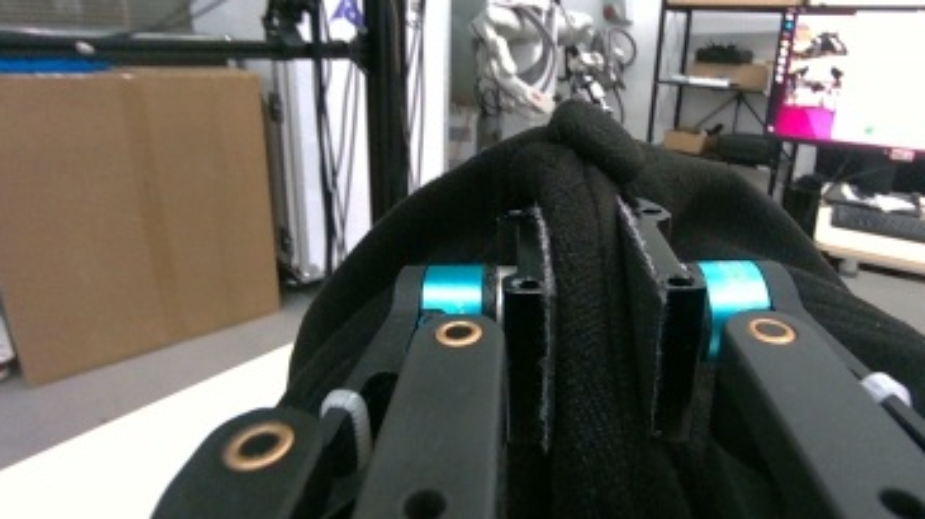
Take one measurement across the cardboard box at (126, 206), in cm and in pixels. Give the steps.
Physical size: about 86.0 cm
Edge pixels: (114, 72), (140, 352)
Size in the image = sqrt((140 - 114)^2 + (352 - 72)^2) = 281 px
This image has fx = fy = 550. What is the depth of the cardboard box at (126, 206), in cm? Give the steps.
Depth = focal length * physical size / size in the image = 550 * 86.0 / 281 = 168.3 cm
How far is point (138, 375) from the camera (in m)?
1.659
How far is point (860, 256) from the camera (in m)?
1.187
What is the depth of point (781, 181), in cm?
280.6
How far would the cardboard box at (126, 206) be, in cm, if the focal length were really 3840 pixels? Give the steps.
Depth = focal length * physical size / size in the image = 3840 * 86.0 / 281 = 1175.2 cm
